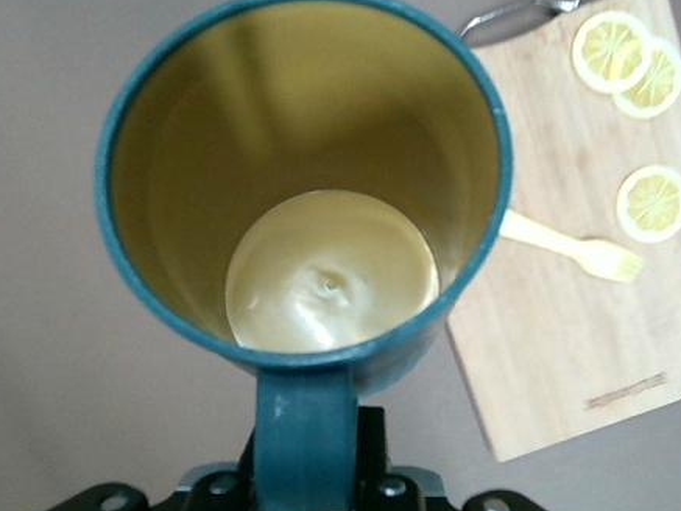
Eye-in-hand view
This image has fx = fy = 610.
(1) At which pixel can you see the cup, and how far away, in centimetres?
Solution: (x=310, y=167), 19.5 cm
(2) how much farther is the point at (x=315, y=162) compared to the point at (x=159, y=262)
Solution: 5.1 cm
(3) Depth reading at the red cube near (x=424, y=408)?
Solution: not in the image
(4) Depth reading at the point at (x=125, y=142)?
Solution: 12.8 cm
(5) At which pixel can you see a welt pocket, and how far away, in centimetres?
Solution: no welt pocket in view
